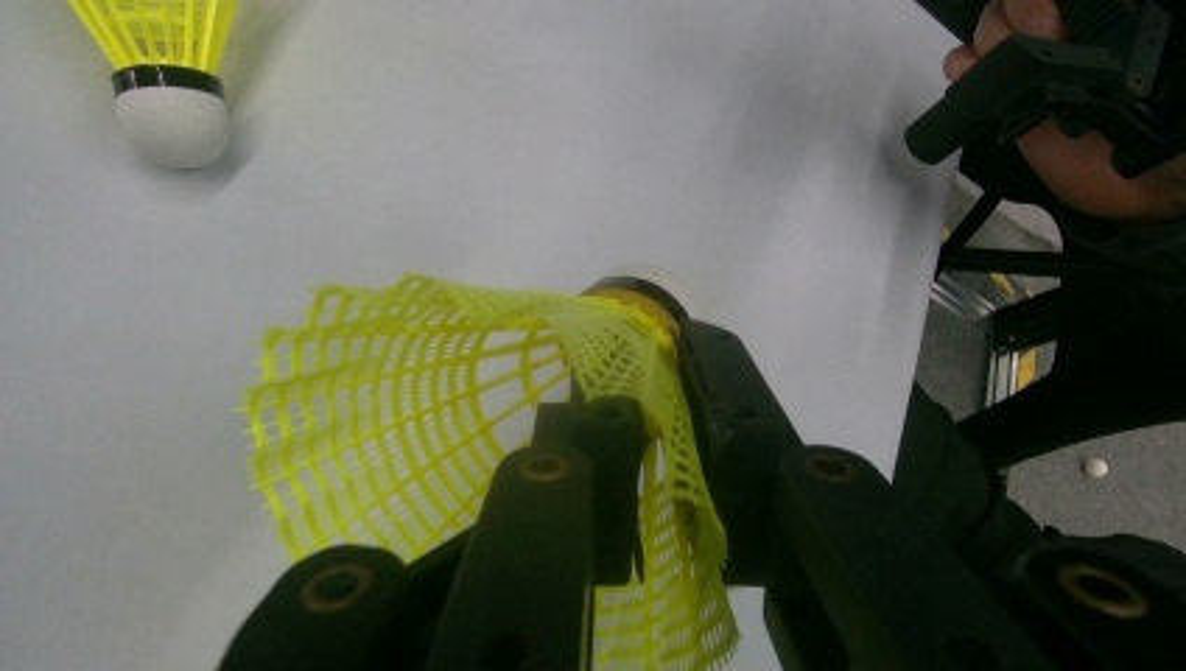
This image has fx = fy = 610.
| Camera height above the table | 0.189 metres |
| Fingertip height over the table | 0.093 metres |
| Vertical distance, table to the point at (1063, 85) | 0.114 metres |
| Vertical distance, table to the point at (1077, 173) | 0.061 metres |
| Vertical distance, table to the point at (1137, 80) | 0.120 metres |
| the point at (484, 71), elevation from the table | 0.000 metres |
